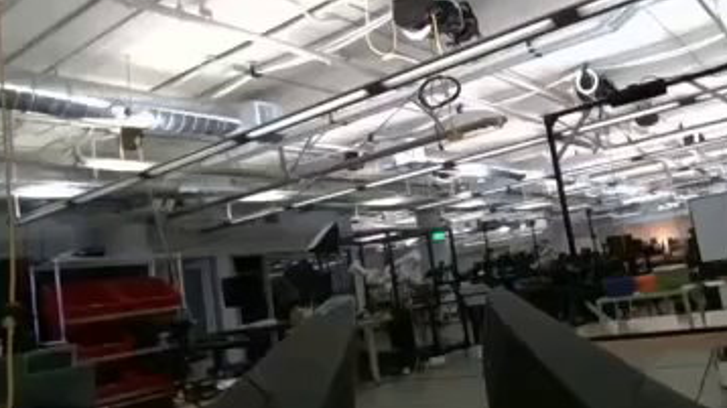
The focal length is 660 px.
How far apart are the point at [226, 216] and the point at [287, 283] in real space, point to point?
=> ~3 ft
From the camera, how far is the point at [23, 39]?
=> ~14 ft
What distance is the point at [252, 191] from the camera at?
=> ~19 ft
Which one is closer to the lens, the point at [226, 216] or the point at [11, 37], in this image?
=> the point at [11, 37]
What distance is the point at [244, 242] from the camera at?
=> ~20 ft
Estimate the camera's range to the point at [531, 88].
=> ~18 ft
